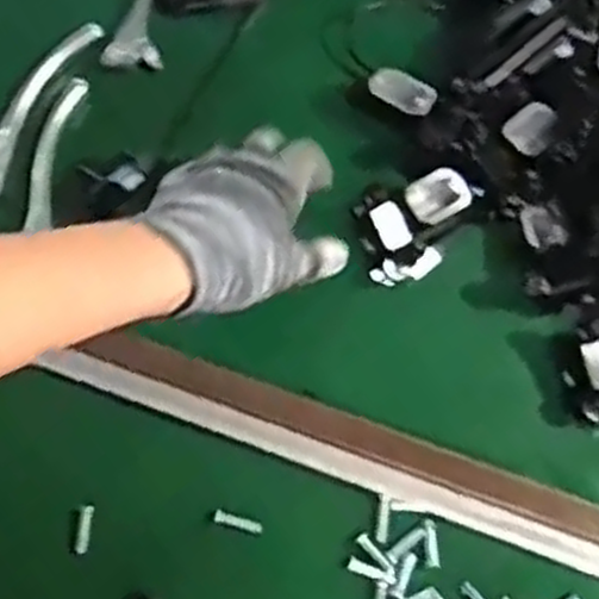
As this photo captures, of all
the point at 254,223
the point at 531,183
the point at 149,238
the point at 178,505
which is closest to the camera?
the point at 149,238

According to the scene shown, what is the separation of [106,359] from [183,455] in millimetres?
76

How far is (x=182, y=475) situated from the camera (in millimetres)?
559

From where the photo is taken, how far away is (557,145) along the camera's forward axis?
608 mm

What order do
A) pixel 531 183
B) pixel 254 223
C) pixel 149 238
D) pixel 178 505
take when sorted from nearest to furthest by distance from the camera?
pixel 149 238
pixel 254 223
pixel 178 505
pixel 531 183

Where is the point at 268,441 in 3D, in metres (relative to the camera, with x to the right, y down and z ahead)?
(-0.019, 0.088, 0.573)

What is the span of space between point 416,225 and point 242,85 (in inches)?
6.74

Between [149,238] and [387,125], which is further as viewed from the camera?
[387,125]

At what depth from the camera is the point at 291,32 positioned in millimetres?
663

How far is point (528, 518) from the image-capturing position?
563 mm

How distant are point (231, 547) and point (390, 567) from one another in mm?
95

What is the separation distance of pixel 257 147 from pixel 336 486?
0.213 metres

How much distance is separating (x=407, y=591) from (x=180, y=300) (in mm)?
248

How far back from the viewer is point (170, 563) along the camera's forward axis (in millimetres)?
549

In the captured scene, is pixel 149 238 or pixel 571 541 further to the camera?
pixel 571 541

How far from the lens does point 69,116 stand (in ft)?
2.091

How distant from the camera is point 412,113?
61.4 centimetres

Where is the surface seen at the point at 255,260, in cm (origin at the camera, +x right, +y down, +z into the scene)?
(-2.1, -1.9, 44.4)

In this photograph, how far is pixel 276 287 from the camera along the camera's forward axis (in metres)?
0.467

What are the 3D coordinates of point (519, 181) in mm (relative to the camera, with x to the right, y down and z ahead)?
(143, -77, 614)

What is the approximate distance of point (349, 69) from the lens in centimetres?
65.6

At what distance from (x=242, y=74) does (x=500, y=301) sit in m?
0.243

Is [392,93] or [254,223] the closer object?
[254,223]
